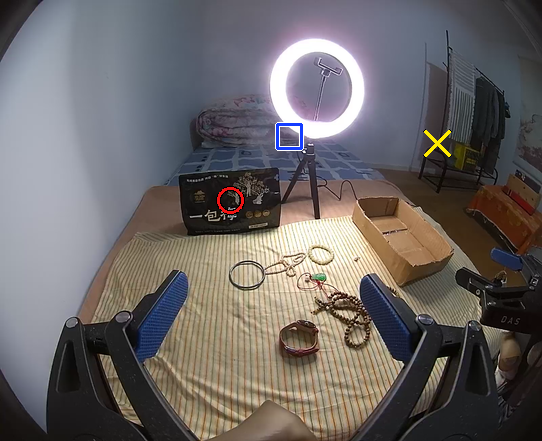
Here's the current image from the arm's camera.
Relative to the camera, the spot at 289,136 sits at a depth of 128 cm.
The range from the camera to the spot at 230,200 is 48 cm.
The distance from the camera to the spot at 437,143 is 179 cm.
